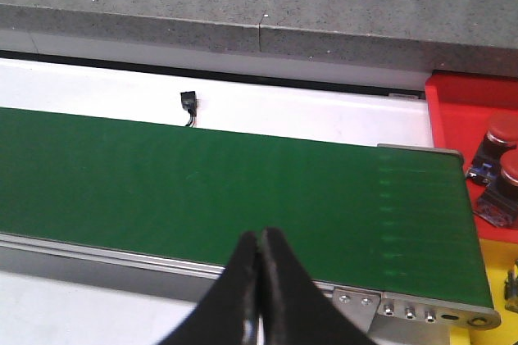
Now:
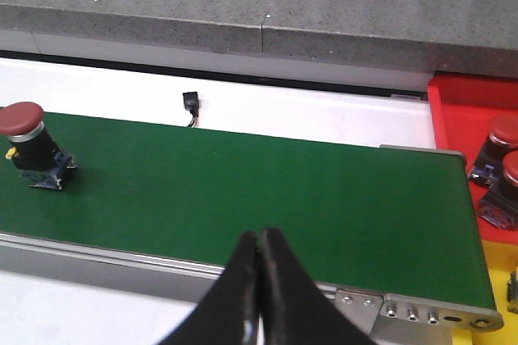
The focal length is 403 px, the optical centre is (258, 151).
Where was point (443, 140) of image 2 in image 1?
[440, 139]
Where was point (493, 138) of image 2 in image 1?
[490, 137]
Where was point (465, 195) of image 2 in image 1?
[463, 194]
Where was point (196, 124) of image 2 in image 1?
[194, 124]
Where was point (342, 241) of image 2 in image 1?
[340, 240]
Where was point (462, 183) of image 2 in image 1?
[460, 181]
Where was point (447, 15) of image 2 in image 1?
[444, 14]
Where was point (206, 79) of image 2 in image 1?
[206, 78]
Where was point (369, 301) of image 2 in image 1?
[366, 300]
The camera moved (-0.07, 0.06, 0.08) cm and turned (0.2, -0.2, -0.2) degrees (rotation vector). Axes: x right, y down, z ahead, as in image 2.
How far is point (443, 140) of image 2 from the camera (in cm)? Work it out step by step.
Same point in image 1: (440, 139)
Lens distortion: small
Without the rotation = (440, 139) rotated by (-0.2, 0.2, 0.2) degrees = (442, 141)
Disparity in x = 442 - 443 = -1 px, too small to triangulate
Estimated depth ≈ 44.8 cm
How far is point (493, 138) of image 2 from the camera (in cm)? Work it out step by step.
Same point in image 1: (490, 137)
Lens distortion: small
Without the rotation = (490, 137) rotated by (-0.2, 0.2, 0.2) degrees = (492, 139)
Disparity in x = 492 - 493 = -1 px, too small to triangulate
Estimated depth ≈ 39.9 cm
